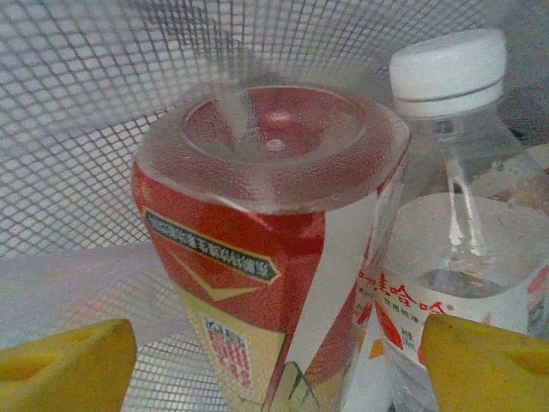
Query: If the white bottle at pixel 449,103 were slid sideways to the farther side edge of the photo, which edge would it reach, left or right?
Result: left
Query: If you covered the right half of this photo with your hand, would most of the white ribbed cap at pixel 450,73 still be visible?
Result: no
